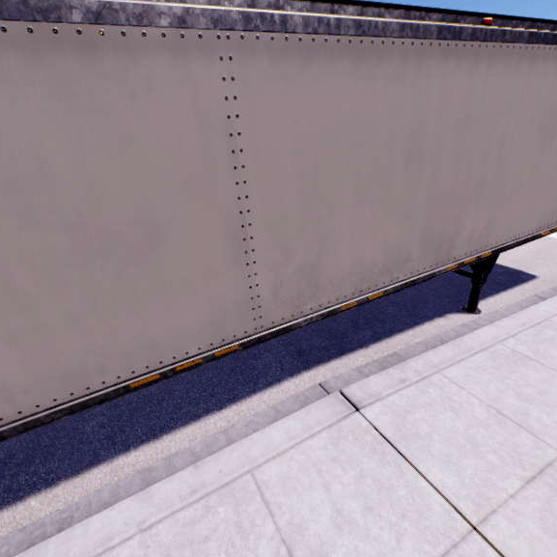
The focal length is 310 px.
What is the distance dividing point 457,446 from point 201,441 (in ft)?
8.36

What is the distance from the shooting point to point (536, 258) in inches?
321

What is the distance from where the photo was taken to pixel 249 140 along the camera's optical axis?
98.2 inches

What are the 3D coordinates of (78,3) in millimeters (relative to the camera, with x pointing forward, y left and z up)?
(1767, 1129, 1547)

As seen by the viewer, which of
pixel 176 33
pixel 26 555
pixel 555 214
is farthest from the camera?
pixel 555 214

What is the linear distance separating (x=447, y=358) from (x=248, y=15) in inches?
163

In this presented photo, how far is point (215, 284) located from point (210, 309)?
250mm

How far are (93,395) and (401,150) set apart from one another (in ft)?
12.3

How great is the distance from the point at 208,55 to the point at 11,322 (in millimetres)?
2312

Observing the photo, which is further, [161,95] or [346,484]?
[346,484]

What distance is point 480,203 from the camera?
4253mm

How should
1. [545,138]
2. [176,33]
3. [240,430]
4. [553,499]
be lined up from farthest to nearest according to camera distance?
[545,138], [240,430], [553,499], [176,33]

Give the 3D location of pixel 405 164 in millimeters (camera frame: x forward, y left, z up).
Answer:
(3379, -1360, 1213)

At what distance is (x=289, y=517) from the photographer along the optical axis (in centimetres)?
239

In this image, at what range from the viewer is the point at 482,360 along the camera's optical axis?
13.1ft

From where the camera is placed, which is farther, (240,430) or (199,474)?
(240,430)

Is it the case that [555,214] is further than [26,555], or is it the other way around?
[555,214]

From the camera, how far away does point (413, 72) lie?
302 centimetres

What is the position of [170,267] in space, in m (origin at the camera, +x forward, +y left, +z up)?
(2.53, 0.89, 0.08)

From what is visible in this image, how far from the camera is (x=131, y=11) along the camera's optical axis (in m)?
1.89

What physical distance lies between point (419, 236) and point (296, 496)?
3143 mm

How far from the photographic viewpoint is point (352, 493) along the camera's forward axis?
8.27 feet

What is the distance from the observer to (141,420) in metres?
3.71
